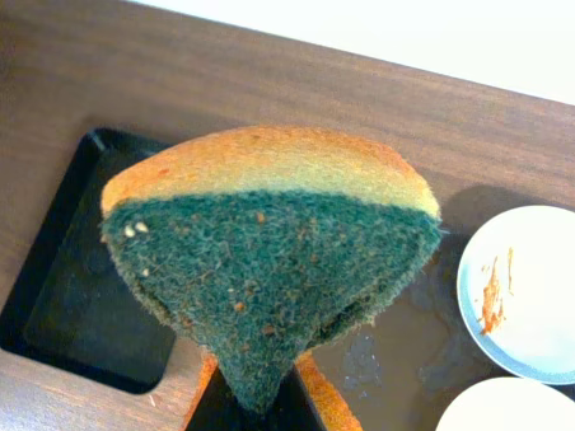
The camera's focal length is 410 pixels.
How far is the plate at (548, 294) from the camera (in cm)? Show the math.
True size ≈ 18.8 cm
Edges: (548, 206), (548, 383)
Size in pixels = 383 − 206 = 177 px
Distance from the camera = focal length × true size ÷ size in pixels = 410 × 18.8 ÷ 177 = 43.5 cm
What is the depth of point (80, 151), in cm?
48.5
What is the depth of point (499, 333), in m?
0.445
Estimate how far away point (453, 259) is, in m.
0.477
